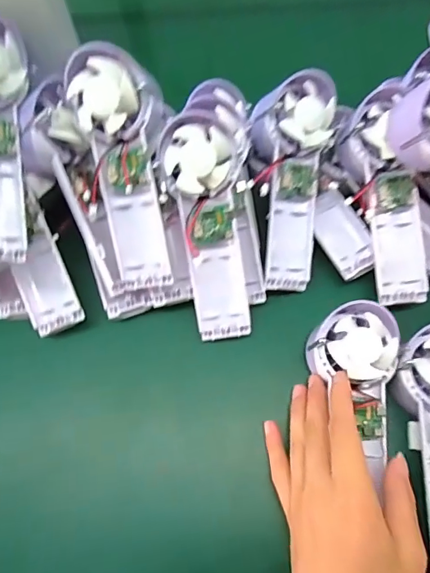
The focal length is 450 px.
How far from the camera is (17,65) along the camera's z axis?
0.332m

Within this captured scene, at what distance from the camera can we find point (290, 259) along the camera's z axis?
15.33 inches

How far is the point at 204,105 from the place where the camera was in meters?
0.365

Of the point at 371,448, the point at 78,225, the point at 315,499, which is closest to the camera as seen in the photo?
the point at 315,499

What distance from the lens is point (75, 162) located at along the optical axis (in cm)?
37.2

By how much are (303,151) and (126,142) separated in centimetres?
15.0

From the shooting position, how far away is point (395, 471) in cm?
29.8

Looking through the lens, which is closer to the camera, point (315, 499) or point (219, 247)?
point (315, 499)

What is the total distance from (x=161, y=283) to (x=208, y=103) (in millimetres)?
153

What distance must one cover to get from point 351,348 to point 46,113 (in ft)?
0.961

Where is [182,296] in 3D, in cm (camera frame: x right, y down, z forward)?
(-2.8, 0.8, 37.6)

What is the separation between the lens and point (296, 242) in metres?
0.389

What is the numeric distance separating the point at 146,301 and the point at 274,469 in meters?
0.167

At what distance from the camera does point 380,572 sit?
24.2 cm

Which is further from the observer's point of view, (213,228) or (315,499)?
(213,228)

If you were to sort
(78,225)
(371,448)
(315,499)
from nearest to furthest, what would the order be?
(315,499) → (371,448) → (78,225)

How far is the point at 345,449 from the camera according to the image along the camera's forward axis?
280mm

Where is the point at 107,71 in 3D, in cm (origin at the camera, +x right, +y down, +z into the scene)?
(-7.5, -15.0, 31.1)

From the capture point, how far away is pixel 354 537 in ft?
0.811

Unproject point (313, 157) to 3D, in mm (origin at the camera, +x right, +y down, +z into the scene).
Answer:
(85, -111, 384)

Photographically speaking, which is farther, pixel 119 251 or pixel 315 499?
pixel 119 251

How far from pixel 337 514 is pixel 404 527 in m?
0.047

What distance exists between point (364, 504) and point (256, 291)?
18.1 centimetres
